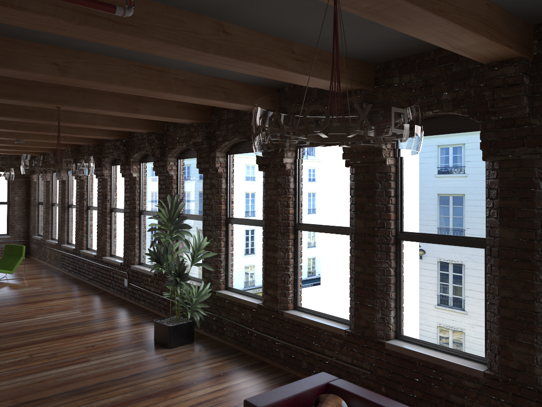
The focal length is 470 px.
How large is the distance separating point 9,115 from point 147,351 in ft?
12.3

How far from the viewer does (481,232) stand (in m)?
4.03

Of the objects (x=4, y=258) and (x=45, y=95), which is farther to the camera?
(x=4, y=258)

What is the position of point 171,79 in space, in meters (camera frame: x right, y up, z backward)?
(-1.03, 1.05, -4.82)

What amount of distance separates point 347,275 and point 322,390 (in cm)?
159

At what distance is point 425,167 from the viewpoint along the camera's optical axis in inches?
175

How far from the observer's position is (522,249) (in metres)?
3.59

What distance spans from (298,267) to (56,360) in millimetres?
3252

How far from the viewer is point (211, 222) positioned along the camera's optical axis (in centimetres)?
690

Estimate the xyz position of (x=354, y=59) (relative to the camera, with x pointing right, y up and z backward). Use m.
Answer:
(0.79, 1.16, -4.44)

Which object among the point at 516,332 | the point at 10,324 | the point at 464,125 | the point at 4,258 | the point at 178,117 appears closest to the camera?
the point at 516,332

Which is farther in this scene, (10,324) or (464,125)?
(10,324)

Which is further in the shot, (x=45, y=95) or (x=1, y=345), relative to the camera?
(x=1, y=345)

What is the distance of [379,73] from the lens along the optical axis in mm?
4587

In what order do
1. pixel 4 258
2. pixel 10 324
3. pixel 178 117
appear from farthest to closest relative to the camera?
1. pixel 4 258
2. pixel 10 324
3. pixel 178 117

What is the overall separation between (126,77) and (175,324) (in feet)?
11.7

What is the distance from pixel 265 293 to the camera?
5.91 m

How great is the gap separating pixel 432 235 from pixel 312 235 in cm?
157

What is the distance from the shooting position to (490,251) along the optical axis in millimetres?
3830

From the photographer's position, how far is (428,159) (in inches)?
174

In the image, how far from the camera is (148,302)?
840 cm

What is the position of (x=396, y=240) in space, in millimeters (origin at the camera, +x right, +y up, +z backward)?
(1238, -578, -4639)

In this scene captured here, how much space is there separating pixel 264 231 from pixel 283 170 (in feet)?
2.69
